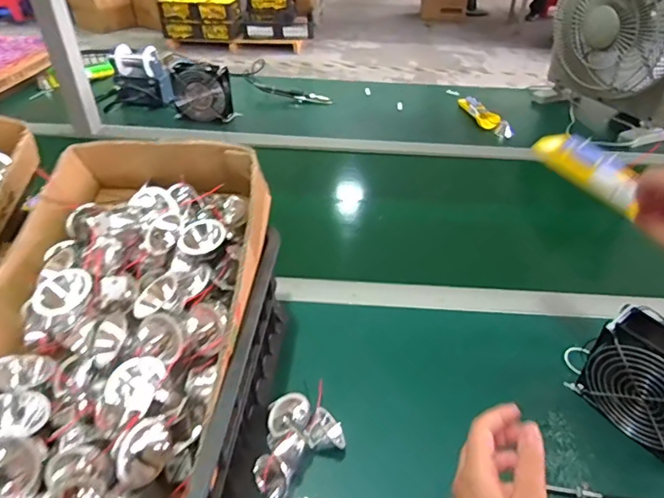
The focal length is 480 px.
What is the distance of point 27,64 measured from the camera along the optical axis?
119.6 centimetres

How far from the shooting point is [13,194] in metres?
0.544

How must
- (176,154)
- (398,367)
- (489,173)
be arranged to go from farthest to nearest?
1. (489,173)
2. (398,367)
3. (176,154)

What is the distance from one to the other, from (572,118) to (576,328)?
0.724 meters

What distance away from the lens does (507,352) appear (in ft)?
1.918

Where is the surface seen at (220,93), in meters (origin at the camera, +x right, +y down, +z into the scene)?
(-0.240, -0.339, 1.048)

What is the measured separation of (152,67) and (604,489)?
1.111m

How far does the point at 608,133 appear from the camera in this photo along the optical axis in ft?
3.575

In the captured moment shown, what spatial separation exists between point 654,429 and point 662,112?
75.0 cm

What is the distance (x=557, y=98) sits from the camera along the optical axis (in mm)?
1164

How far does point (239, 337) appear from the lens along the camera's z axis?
43.9 centimetres

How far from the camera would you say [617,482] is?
1.519 ft

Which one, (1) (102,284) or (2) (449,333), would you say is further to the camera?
(2) (449,333)

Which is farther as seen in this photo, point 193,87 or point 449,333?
point 193,87

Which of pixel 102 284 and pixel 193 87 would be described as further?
pixel 193 87

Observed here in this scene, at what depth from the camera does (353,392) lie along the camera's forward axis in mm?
594

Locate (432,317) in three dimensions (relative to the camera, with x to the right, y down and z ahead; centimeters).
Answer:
(13.1, 8.7, 62.8)

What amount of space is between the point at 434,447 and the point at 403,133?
33.66 inches

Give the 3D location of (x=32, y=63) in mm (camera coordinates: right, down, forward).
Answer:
(-725, -454, 1209)

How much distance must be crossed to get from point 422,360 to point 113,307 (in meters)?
0.351

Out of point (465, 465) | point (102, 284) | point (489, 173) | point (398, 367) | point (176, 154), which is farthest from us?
point (489, 173)

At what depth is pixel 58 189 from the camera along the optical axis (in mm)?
517

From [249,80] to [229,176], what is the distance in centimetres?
79.7
